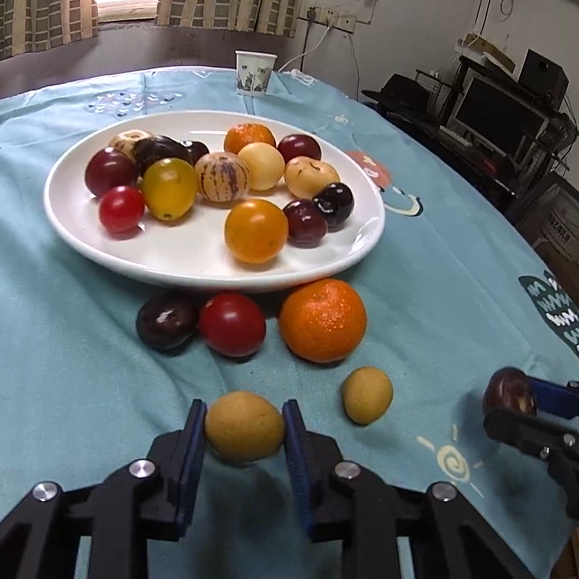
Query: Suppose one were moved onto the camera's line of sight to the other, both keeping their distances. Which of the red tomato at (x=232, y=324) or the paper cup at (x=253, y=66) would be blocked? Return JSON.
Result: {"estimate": "the paper cup"}
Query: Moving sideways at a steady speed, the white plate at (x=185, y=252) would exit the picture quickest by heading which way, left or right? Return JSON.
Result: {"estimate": "left"}
